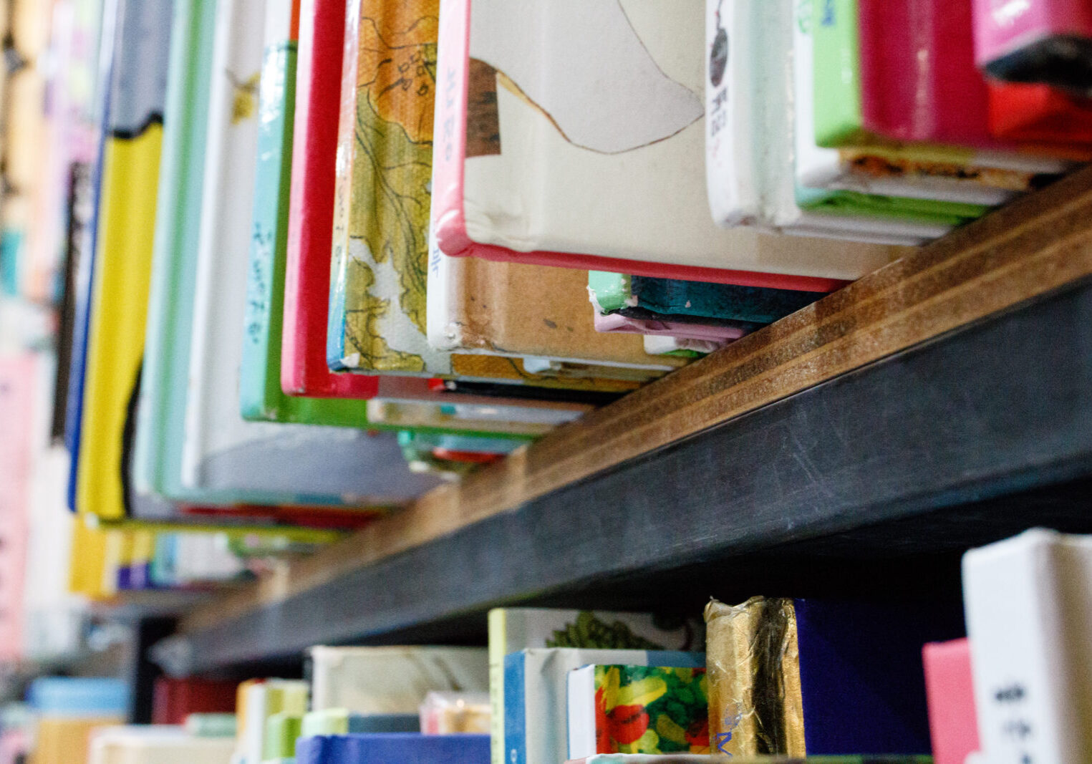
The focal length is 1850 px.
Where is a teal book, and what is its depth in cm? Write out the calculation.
Position in the image: (692, 299)
Endpoints: (590, 293), (821, 297)
Span in the image = sqrt((821 - 590)^2 + (297 - 293)^2) = 231 px
Real span ≈ 8.1 cm
Depth = focal length * real span / span in the image = 1850 * 8.1 / 231 = 64.9 cm
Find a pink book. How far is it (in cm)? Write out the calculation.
Position in the image: (667, 329)
Endpoints: (595, 322), (746, 333)
Span in the image = sqrt((746 - 595)^2 + (333 - 322)^2) = 151 px
Real span ≈ 5.4 cm
Depth = focal length * real span / span in the image = 1850 * 5.4 / 151 = 66.2 cm
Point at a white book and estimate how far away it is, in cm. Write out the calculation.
Position in the image: (391, 677)
Endpoints: (312, 683), (487, 670)
Span in the image = sqrt((487 - 312)^2 + (683 - 670)^2) = 175 px
Real span ≈ 9.5 cm
Depth = focal length * real span / span in the image = 1850 * 9.5 / 175 = 100.4 cm
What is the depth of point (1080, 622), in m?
0.502
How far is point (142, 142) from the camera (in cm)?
116.3
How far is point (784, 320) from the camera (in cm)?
65.0
